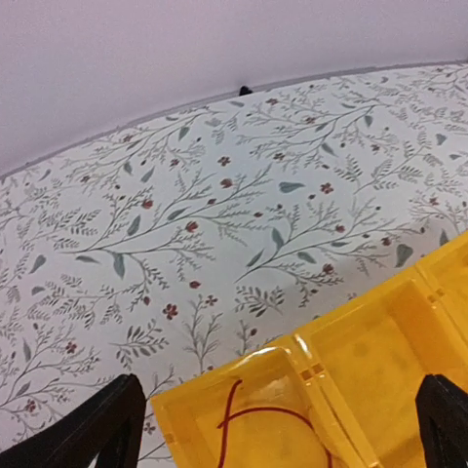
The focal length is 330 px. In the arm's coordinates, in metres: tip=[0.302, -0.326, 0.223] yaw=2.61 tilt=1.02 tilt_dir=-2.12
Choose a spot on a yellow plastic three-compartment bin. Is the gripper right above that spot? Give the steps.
Yellow plastic three-compartment bin: pixel (320, 399)
Where the gripper would land: (276, 412)
Gap right in the image ~ 0.031 m
Gap up in the image ~ 0.008 m
Image right, in the arm's axes = (cos(yaw), sin(yaw)) = (cos(2.61), sin(2.61)) = (-0.862, 0.507)
Image up, in the arm's axes = (-sin(yaw), cos(yaw)) = (-0.507, -0.862)
Move = gap right * image right + gap up * image up = 0.031 * (-0.862, 0.507) + 0.008 * (-0.507, -0.862) = (-0.031, 0.009) m
New position = tip + move = (0.302, -0.326) + (-0.031, 0.009) = (0.271, -0.317) m
Length of the move = sqrt((-0.031)**2 + 0.009**2) = 0.032 m
Lined up (within 0.02 m)? 0.032 >= 0.02, so no
